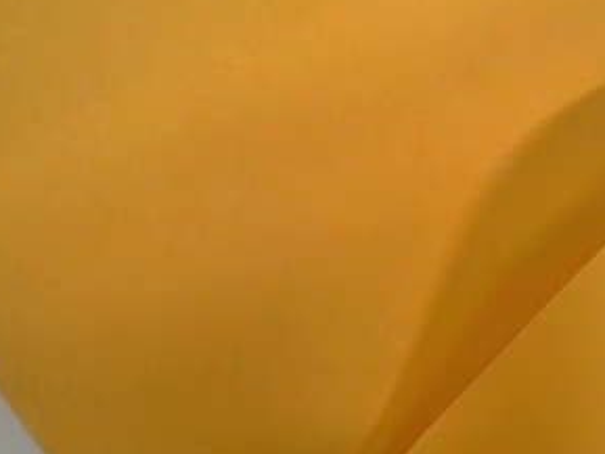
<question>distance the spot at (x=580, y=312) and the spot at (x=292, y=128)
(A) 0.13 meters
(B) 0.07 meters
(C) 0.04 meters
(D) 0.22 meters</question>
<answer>C</answer>
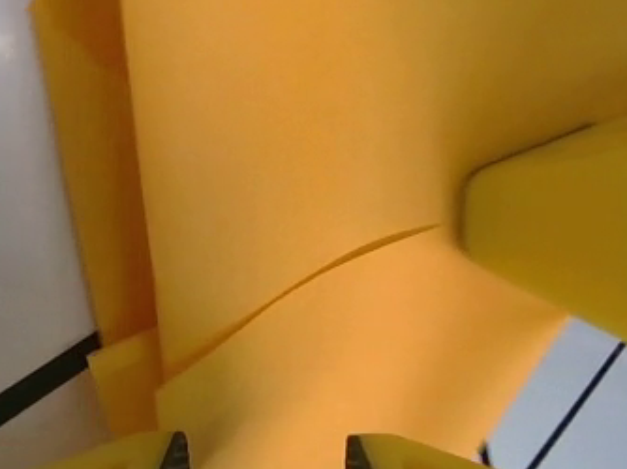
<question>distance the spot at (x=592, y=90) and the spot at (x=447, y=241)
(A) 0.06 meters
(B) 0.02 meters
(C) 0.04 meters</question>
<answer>C</answer>
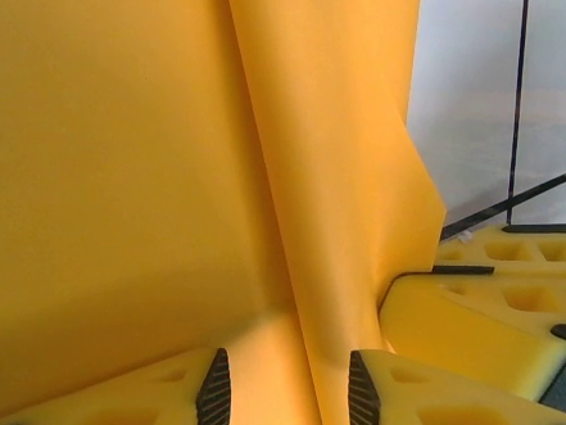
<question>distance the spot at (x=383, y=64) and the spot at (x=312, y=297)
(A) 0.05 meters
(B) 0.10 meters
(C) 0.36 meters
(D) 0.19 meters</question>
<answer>A</answer>
